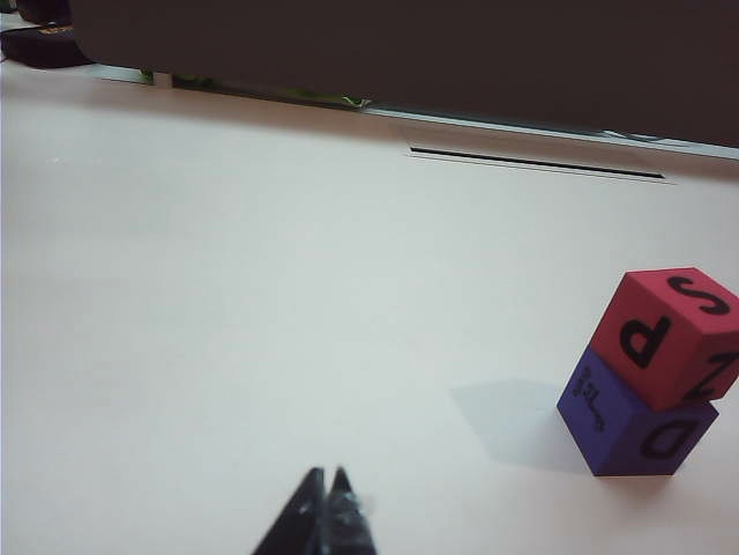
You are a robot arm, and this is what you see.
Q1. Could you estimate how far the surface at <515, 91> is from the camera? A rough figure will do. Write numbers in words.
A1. seventy-eight centimetres

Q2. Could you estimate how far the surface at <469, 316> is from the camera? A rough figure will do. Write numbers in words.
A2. forty centimetres

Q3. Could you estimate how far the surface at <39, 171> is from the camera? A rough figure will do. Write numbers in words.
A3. forty-seven centimetres

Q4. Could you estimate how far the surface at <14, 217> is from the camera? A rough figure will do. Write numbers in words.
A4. forty-one centimetres

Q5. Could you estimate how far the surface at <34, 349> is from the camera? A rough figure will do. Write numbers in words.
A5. thirty centimetres

